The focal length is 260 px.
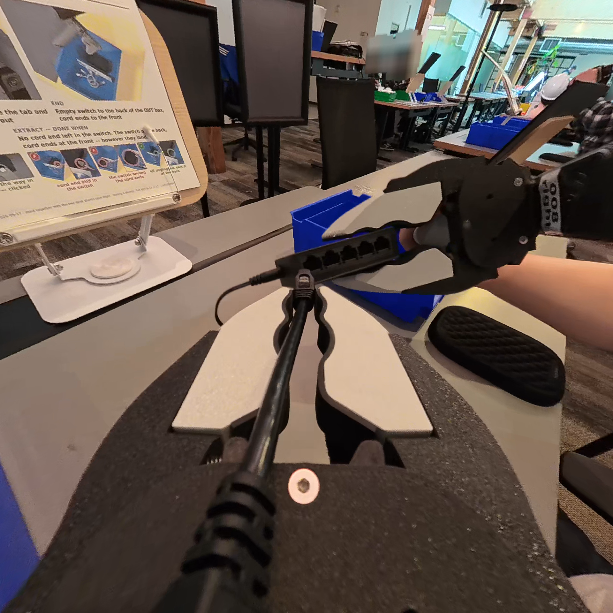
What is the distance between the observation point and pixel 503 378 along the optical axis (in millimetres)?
353

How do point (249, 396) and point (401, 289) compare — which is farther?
point (401, 289)

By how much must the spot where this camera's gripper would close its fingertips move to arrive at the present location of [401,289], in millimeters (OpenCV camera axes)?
(75, -5, 57)

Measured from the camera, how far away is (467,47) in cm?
494.4

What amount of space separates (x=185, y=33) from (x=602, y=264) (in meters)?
1.173

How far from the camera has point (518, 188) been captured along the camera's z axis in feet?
0.592

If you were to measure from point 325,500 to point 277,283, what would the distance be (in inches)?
17.56

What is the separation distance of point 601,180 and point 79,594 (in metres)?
0.205

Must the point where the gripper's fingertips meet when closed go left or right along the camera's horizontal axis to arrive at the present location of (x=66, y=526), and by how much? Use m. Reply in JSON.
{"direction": "left", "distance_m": 0.043}

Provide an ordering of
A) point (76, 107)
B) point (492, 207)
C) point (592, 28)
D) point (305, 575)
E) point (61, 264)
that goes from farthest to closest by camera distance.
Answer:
1. point (592, 28)
2. point (61, 264)
3. point (76, 107)
4. point (492, 207)
5. point (305, 575)

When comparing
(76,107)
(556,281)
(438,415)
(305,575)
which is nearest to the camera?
(305,575)

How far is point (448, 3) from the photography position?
15.444ft

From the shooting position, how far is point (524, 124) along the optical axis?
171.6cm

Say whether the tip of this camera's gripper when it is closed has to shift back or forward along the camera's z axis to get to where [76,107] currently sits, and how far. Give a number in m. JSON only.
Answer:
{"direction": "forward", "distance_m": 0.154}

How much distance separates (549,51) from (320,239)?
23.999 feet

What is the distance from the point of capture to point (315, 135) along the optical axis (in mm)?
4978

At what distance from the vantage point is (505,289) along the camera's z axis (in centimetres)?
30.0

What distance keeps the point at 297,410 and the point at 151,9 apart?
3.683ft

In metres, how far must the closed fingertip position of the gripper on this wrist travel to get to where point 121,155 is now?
0.362

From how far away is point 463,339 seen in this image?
0.394 meters

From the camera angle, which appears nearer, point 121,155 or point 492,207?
point 492,207

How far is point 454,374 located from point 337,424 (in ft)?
1.206

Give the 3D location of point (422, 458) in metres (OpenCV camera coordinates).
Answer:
(0.026, 0.034, 0.058)

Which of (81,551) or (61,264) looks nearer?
(81,551)

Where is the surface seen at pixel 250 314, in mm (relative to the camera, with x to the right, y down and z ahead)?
(-23, 3, 105)

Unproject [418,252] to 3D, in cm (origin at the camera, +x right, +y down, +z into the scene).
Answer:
(8.4, -4.1, 19.4)

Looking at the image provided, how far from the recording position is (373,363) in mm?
83
